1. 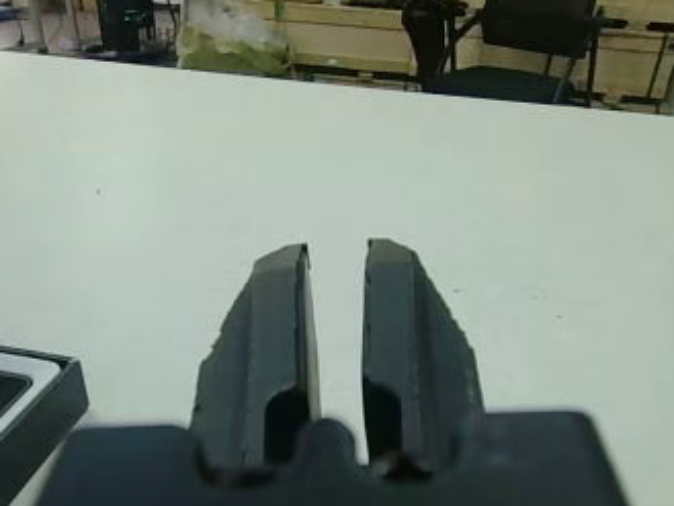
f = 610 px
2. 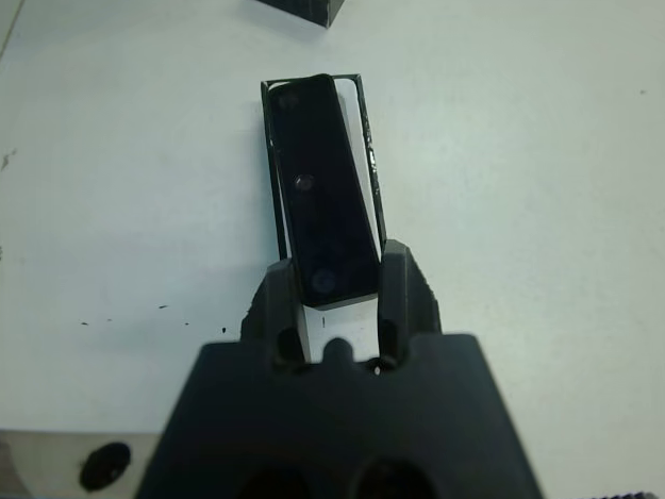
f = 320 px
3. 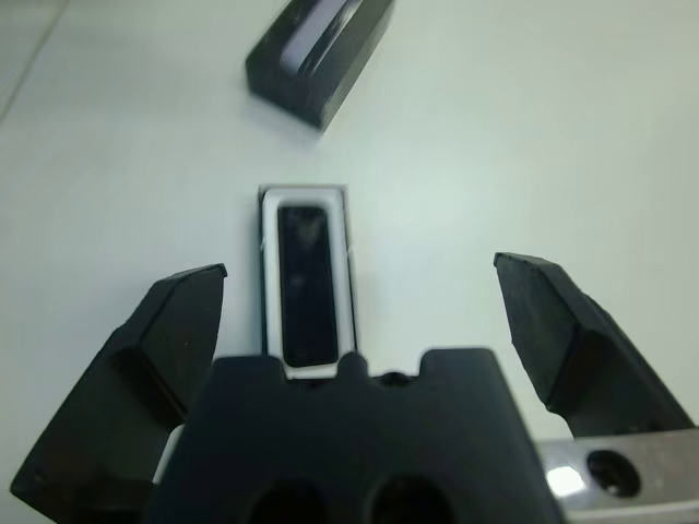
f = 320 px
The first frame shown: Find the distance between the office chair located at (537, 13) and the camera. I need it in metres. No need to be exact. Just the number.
2.4
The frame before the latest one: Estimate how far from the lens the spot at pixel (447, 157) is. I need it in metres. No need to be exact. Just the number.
0.2
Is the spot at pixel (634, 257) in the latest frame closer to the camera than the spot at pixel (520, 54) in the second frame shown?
no
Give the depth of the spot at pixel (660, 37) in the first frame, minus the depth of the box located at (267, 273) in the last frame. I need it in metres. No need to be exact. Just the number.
2.5
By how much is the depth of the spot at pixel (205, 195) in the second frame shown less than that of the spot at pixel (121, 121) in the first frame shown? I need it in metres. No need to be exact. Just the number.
0.4
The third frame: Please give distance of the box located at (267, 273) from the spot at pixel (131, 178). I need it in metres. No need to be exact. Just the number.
0.1
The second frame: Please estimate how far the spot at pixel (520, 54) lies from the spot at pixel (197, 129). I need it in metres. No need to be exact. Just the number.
0.2
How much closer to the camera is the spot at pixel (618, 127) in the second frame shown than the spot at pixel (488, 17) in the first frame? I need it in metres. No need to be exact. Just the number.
2.3
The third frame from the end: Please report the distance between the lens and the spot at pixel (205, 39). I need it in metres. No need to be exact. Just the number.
2.7
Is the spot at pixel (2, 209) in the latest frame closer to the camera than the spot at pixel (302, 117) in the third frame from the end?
yes
